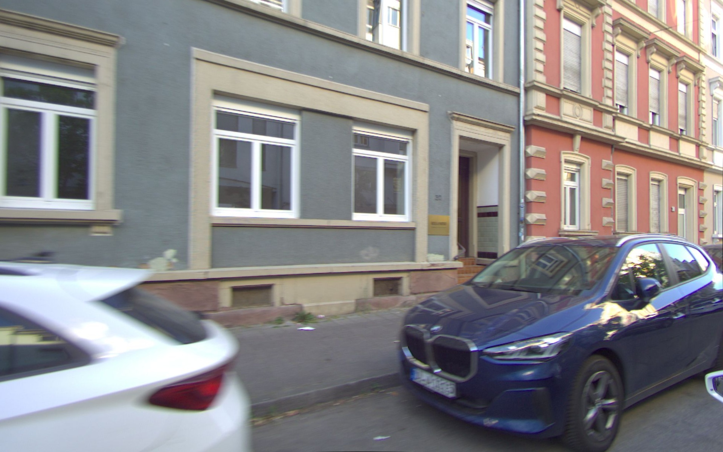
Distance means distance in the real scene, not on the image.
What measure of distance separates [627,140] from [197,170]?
40.9 feet

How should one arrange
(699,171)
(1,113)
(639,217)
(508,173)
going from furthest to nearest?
(699,171) > (639,217) > (508,173) > (1,113)

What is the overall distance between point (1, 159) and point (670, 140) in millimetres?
18428

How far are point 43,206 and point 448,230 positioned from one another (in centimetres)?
673

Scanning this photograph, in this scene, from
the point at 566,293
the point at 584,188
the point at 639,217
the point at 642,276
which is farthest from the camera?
the point at 639,217

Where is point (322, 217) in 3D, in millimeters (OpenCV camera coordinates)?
(-737, -186, 6507)

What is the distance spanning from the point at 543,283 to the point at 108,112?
5.61 m

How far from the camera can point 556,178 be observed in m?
9.76

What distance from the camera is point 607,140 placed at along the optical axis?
10967 millimetres

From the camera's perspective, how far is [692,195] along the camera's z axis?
1467cm

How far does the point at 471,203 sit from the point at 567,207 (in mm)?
3331

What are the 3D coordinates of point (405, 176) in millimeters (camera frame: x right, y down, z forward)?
(856, -1053, 7702)

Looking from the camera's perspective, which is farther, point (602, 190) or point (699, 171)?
point (699, 171)

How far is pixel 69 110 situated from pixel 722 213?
22726 mm

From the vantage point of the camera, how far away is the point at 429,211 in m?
7.71

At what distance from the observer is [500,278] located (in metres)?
3.97

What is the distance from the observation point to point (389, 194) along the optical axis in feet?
32.8

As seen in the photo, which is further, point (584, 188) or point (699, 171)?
point (699, 171)

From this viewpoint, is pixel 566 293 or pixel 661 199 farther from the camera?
pixel 661 199

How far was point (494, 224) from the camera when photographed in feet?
29.6

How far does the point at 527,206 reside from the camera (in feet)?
30.1

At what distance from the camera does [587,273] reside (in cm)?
336

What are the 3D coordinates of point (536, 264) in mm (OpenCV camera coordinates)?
(2213, 447, 4769)
